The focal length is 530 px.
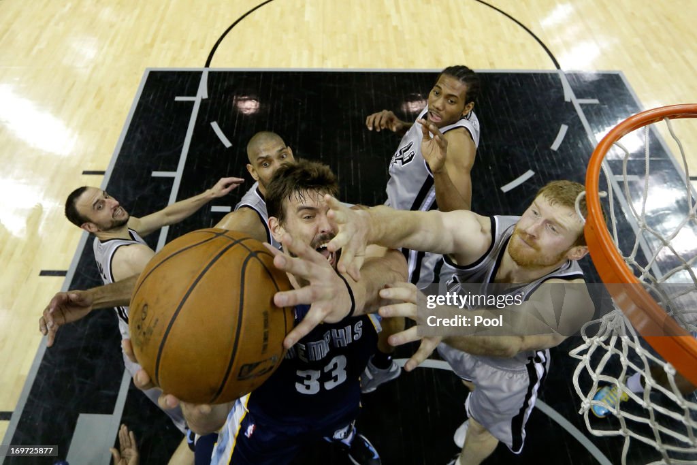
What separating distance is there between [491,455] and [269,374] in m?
1.92

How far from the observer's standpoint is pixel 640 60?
595cm

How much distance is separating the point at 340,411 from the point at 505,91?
4.19 metres

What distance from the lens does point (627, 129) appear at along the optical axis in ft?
7.45

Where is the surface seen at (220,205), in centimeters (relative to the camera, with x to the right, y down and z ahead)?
(-108, -23, 446)

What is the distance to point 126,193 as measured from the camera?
4.57m

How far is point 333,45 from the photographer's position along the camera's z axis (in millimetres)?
6113

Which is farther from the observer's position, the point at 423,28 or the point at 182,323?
the point at 423,28

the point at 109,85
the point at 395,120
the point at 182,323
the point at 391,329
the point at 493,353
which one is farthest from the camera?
the point at 109,85

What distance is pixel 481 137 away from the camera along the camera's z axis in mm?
5066

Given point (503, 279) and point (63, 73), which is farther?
point (63, 73)

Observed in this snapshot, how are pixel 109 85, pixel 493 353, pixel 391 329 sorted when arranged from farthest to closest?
pixel 109 85 > pixel 391 329 > pixel 493 353

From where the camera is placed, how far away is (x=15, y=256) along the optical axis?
4.21 meters

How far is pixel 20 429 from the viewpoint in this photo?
325 cm

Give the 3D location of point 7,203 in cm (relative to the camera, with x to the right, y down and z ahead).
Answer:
(-297, -26, 460)

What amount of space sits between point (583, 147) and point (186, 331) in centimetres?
443

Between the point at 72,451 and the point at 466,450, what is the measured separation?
233 cm

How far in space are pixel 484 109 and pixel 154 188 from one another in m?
3.26

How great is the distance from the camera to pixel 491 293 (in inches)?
104

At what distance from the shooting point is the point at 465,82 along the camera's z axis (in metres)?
3.49

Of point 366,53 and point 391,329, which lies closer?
point 391,329

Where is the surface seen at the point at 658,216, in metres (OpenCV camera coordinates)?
(2.59, -0.14, 4.41)

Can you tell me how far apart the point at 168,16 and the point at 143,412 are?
5.10m
